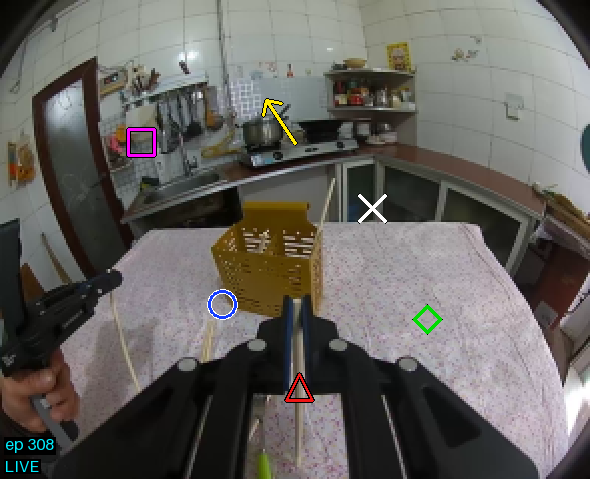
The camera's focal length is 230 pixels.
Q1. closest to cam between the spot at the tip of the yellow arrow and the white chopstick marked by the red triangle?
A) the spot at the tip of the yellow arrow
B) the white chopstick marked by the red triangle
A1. B)

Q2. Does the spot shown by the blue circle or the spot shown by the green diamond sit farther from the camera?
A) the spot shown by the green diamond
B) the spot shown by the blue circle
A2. B)

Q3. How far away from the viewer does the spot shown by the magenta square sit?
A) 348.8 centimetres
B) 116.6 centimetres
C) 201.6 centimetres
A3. B)

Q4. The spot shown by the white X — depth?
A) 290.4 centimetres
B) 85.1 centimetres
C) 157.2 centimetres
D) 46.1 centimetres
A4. C)

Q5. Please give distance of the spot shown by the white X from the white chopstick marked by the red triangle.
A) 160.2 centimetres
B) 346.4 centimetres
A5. A)

